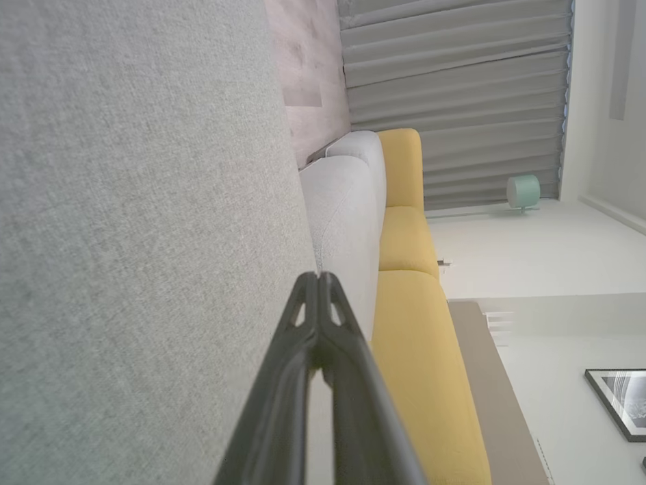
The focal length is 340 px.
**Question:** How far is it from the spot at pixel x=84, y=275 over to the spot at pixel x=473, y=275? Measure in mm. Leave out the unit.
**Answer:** 2317

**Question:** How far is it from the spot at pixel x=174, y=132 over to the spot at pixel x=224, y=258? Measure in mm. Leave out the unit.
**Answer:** 74

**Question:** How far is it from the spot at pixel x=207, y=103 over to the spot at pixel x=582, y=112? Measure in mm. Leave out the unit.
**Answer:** 3674

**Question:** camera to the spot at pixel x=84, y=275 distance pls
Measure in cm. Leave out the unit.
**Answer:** 11.6

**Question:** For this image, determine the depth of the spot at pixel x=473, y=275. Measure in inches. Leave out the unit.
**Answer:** 85.4

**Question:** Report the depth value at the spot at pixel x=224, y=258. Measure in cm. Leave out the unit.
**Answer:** 19.9

